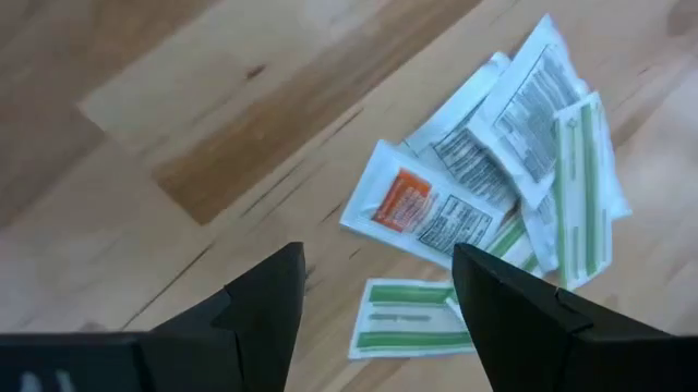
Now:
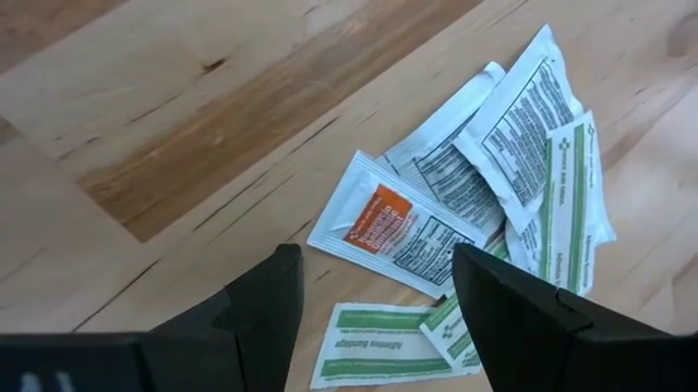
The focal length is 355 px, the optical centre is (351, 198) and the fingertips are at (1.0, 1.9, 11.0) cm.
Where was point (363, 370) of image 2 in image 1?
[395, 342]
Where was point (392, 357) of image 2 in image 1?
[421, 330]
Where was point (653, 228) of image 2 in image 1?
[671, 201]
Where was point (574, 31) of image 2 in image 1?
[573, 19]
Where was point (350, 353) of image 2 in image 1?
[382, 326]
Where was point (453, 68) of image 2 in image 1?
[461, 59]
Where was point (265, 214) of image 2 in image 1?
[303, 198]
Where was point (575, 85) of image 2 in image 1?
[579, 68]
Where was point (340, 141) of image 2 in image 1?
[365, 130]
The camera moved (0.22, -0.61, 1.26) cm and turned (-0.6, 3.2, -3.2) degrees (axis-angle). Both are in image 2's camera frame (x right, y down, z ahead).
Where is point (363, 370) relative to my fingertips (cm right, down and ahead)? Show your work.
Same point in image 1: (395, 342)
Lens distortion: small
With the camera's turn undone = (395, 342) rotated by (0.6, -3.2, 3.2) degrees = (367, 339)
Disparity in y = 339 - 370 = -31 px
Pixels from centre = 339 - 198 = 141 px
Depth = (focal length * move down - pixels from centre * move ahead) / disparity = (355 * (-0.61) - 141 * 1.26) / (-31) = (-216.55 - 177.66) / (-31) = -394.21 / (-31) = 12.7 cm
Right of the camera = (x - centre x) * depth / focal length = (363 - 351) * 12.7 / 355 = 0.4 cm
Down from the camera = (y - centre y) * depth / focal length = (370 - 198) * 12.7 / 355 = 6.2 cm
From the fingertips = (right, down, depth) - fingertips = (0.4, 6.2, 12.7) - (1.0, 1.9, 11.0) = (-0.6, 4.3, 1.7) cm
Would the fingertips close on that exact spot? no
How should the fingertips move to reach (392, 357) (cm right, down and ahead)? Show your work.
Same point in image 1: (421, 330)
Lens distortion: small
With the camera's turn undone = (421, 330) rotated by (0.6, -3.2, 3.2) degrees = (393, 328)
Disparity in y = 328 - 357 = -29 px
Pixels from centre = 328 - 198 = 130 px
Depth = (focal length * move down - pixels from centre * move ahead) / disparity = (355 * (-0.61) - 130 * 1.26) / (-29) = (-216.55 - 163.8) / (-29) = -380.35 / (-29) = 13.1 cm
Right of the camera = (x - centre x) * depth / focal length = (392 - 351) * 13.1 / 355 = 1.5 cm
Down from the camera = (y - centre y) * depth / focal length = (357 - 198) * 13.1 / 355 = 5.9 cm
From the fingertips = (right, down, depth) - fingertips = (1.5, 5.9, 13.1) - (1.0, 1.9, 11.0) = (0.5, 4.0, 2.1) cm
Would the fingertips close on that exact spot? no
